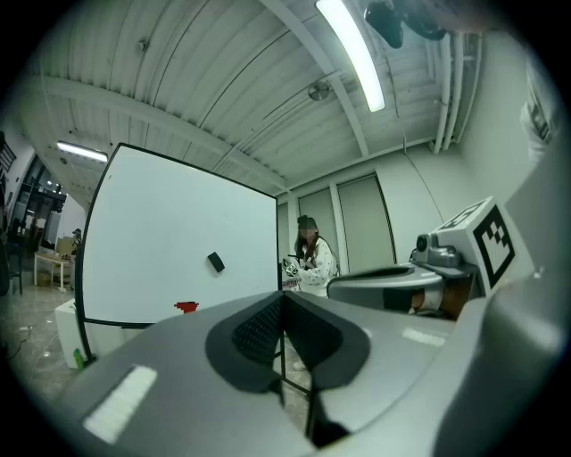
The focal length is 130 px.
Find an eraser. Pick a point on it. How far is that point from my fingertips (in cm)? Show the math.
Where the fingertips would meet: pixel (295, 289), depth ≈ 11.0 cm
Eraser: pixel (216, 261), depth ≈ 65.0 cm
Forward = object depth - fingertip depth = 65.0 - 11.0 = 54.0 cm
Right of the fingertips ≈ -37.2 cm
Down from the fingertips ≈ 12.7 cm
Straight-line distance = √(forward² + right² + down²) = √(54.0² + (-37.2)² + 12.7²) = 66.8 cm
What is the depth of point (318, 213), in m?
2.414
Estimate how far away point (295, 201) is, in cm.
270.3
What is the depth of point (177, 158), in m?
1.786
